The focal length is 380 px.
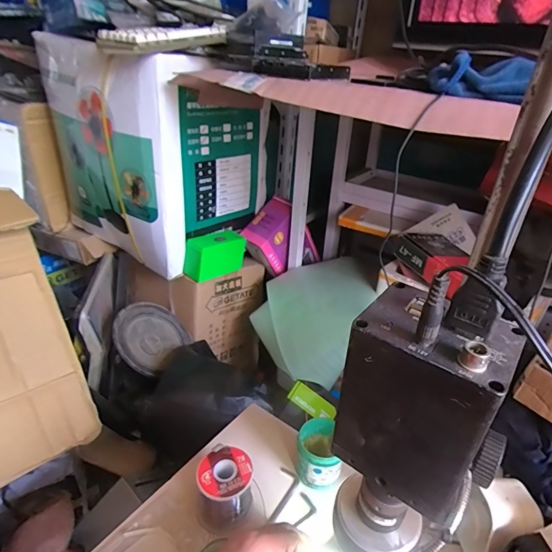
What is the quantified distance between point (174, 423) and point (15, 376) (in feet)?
0.966

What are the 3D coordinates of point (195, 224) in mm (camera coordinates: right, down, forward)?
(-195, -126, 945)

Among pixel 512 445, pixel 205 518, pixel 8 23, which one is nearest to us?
pixel 205 518

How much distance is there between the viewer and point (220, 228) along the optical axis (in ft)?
3.348

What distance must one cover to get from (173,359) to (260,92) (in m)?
0.611

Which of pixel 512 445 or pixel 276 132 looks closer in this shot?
pixel 512 445

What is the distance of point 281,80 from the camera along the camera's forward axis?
25.23 inches

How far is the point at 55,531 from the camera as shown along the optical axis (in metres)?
0.652

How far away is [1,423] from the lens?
0.632m

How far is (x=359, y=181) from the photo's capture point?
124.1cm

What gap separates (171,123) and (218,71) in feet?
0.450

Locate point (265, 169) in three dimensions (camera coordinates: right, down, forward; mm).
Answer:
(-27, -290, 1046)

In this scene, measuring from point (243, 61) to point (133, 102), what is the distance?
0.737ft

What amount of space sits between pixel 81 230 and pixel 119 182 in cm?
40.5

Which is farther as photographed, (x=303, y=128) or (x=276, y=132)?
(x=276, y=132)

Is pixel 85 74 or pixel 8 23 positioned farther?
pixel 8 23

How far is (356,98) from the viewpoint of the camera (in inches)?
22.58

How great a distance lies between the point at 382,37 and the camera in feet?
3.892

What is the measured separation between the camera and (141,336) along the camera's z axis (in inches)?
37.39

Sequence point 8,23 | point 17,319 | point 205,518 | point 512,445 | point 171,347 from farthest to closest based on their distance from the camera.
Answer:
point 8,23 → point 171,347 → point 512,445 → point 17,319 → point 205,518

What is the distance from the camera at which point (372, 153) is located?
1.278 m

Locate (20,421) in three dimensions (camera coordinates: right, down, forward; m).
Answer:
(-0.419, 0.240, 0.644)

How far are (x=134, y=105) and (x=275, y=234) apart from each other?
0.448 m
